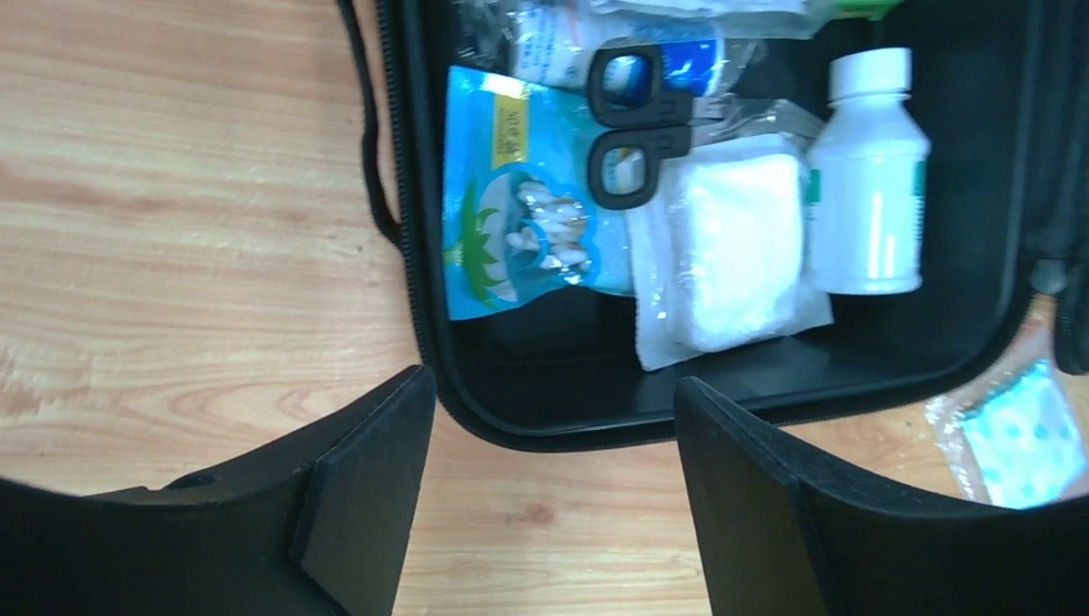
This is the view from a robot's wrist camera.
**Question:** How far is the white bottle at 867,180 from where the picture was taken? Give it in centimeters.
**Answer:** 22.5

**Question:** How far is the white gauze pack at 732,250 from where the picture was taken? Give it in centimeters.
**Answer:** 23.0

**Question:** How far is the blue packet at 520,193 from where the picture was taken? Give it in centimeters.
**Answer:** 21.2

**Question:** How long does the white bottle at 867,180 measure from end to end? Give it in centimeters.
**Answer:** 9.9

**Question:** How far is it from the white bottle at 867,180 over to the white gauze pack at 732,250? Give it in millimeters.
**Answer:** 62

